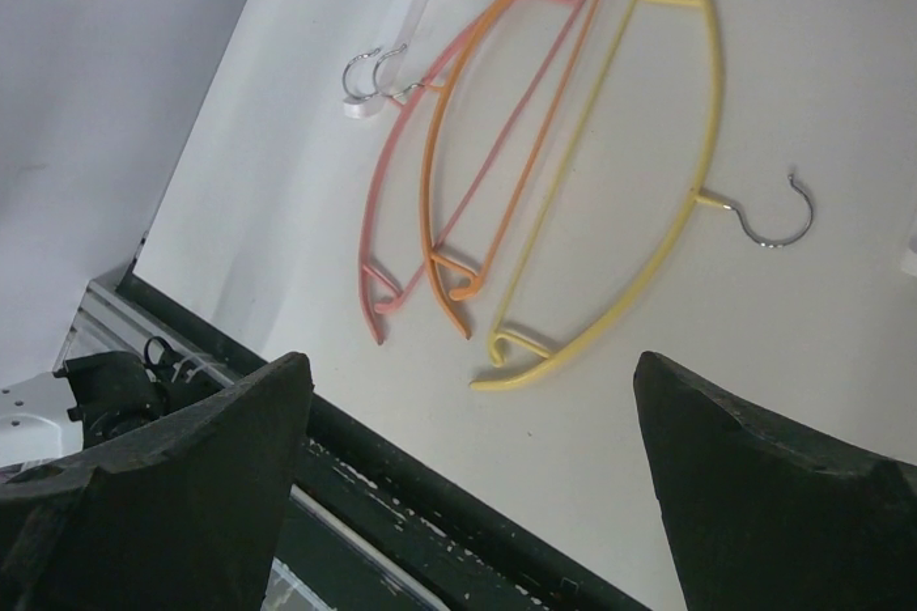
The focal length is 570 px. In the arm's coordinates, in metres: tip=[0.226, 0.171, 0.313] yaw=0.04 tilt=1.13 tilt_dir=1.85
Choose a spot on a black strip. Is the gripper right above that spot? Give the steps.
Black strip: at (522, 561)
Spot straight below the gripper: (663, 385)
Offset right in the image: about -0.117 m
Offset up in the image: about -0.137 m
Image right, in the arm's axes = (cos(yaw), sin(yaw)) = (cos(0.04), sin(0.04)) = (0.999, 0.040)
Image up, in the arm's axes = (-sin(yaw), cos(yaw)) = (-0.040, 0.999)
Move = offset right * image right + offset up * image up = -0.117 * (0.999, 0.040) + (-0.137) * (-0.040, 0.999) = (-0.111, -0.142) m
Target = tip + move = (0.226, 0.171) + (-0.111, -0.142) = (0.115, 0.029) m
Length of the move = sqrt((-0.111)^2 + (-0.142)^2) = 0.180 m
Lined up (within 0.02 m)? 0.180 >= 0.02, so no
